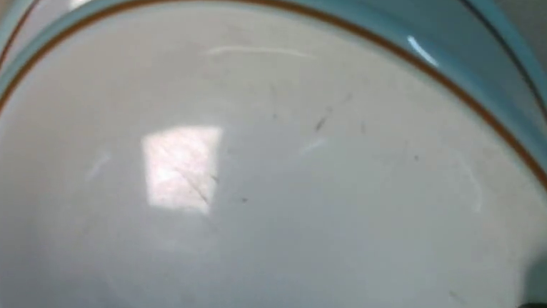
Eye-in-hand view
Estimate the distance from the camera to the bowl seen at x=271, y=241. Use millimeters.
137 millimetres
I need the depth offset of pixel x=8, y=219 relative to pixel x=273, y=67, please. Use millimeters.
29 millimetres
Of the two, pixel x=193, y=79 and pixel x=13, y=255, which is closest to the camera?
pixel x=193, y=79
Where along the depth axis is pixel x=346, y=143, counting from the camera (millimeters)?
125 millimetres
Not the pixel distance, the real one: how far is the bowl seen at x=271, y=241 from pixel x=8, y=219 (millimeters)?
61 millimetres
